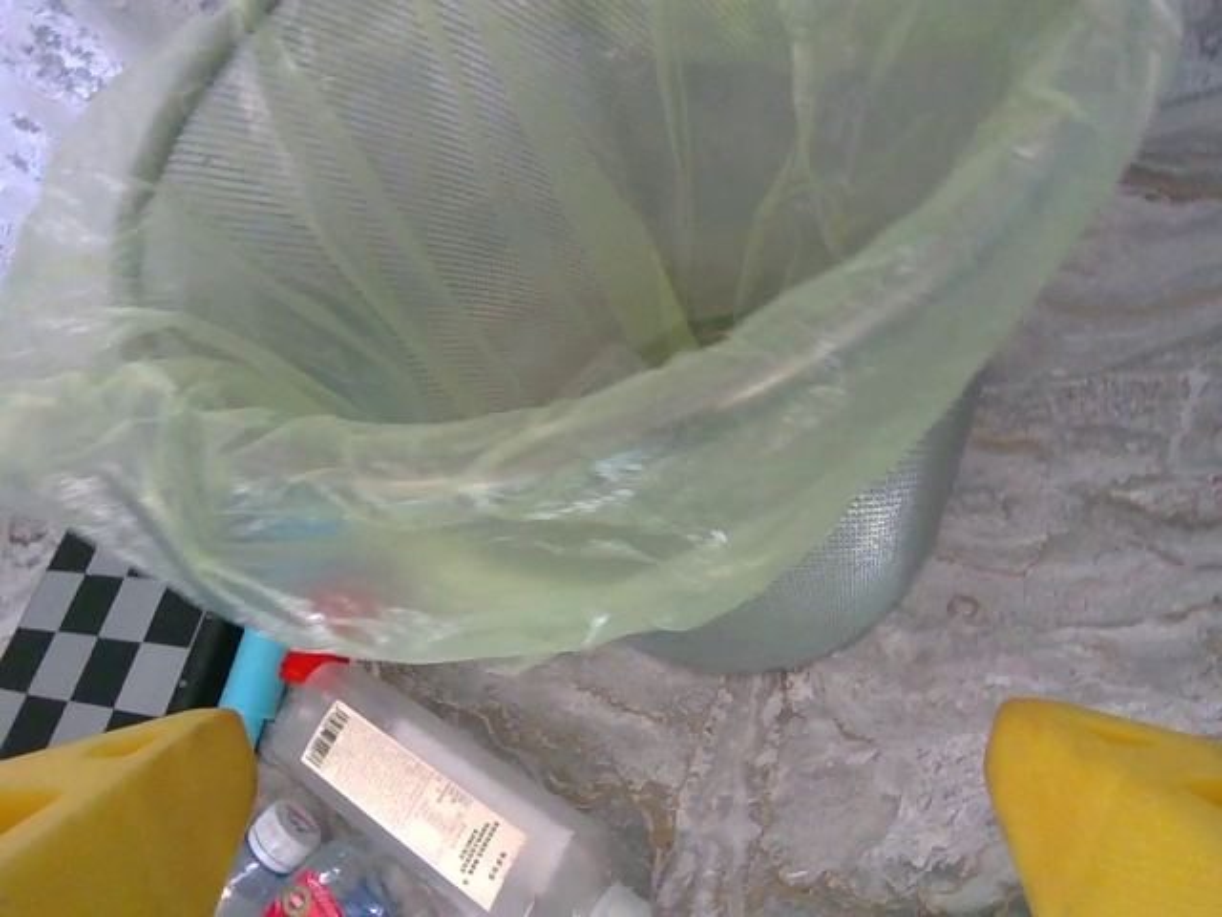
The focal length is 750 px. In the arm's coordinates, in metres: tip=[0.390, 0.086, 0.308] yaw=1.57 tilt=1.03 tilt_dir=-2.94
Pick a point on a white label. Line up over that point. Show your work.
White label: at (409, 797)
Going straight down, the gripper lands at: (831, 864)
Gap right in the picture ≈ -0.177 m
Gap up in the picture ≈ 0.029 m
Picture right, in the arm's axes = (cos(yaw), sin(yaw)) = (cos(1.57), sin(1.57)) = (0.001, 1.000)
Picture up, in the arm's axes = (-sin(yaw), cos(yaw)) = (-1.000, 0.001)
Move = gap right * picture right + gap up * picture up = -0.177 * (0.001, 1.000) + 0.029 * (-1.000, 0.001) = (-0.029, -0.177) m
Target = tip + move = (0.390, 0.086) + (-0.029, -0.177) = (0.361, -0.091) m
Length of the move = sqrt((-0.029)^2 + (-0.177)^2) = 0.179 m
Already lined up (within 0.02 m)? 0.179 >= 0.02, so no
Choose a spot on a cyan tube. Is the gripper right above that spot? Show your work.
Cyan tube: at (252, 692)
Going straight down, the gripper lands at: (831, 864)
Gap right in the picture ≈ -0.308 m
Gap up in the picture ≈ 0.095 m
Picture right, in the arm's axes = (cos(yaw), sin(yaw)) = (cos(1.57), sin(1.57)) = (0.001, 1.000)
Picture up, in the arm's axes = (-sin(yaw), cos(yaw)) = (-1.000, 0.001)
Move = gap right * picture right + gap up * picture up = -0.308 * (0.001, 1.000) + 0.095 * (-1.000, 0.001) = (-0.095, -0.308) m
Target = tip + move = (0.390, 0.086) + (-0.095, -0.308) = (0.295, -0.222) m
Length of the move = sqrt((-0.095)^2 + (-0.308)^2) = 0.322 m
Lined up (within 0.02 m)? 0.322 >= 0.02, so no
